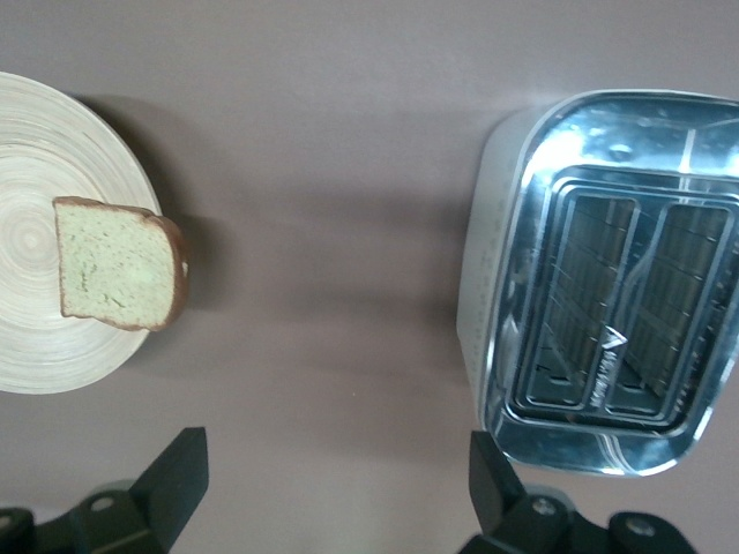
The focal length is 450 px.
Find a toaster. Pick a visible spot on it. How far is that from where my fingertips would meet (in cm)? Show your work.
Where the fingertips would meet: pixel (342, 441), depth ≈ 16.4 cm
Toaster: pixel (606, 300), depth ≈ 27.8 cm
Ahead = object depth - fingertip depth = 27.8 - 16.4 = 11.4 cm
Right of the fingertips ≈ 15.7 cm
Down from the fingertips ≈ -4.6 cm
Distance = √(ahead² + right² + down²) = √(11.4² + 15.7² + (-4.6)²) = 19.9 cm
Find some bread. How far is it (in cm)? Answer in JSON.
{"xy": [114, 277], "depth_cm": 43.7}
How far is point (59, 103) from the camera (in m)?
0.404
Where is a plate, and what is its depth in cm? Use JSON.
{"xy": [34, 208], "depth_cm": 46.7}
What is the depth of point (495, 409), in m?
0.299
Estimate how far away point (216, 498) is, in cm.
57.0
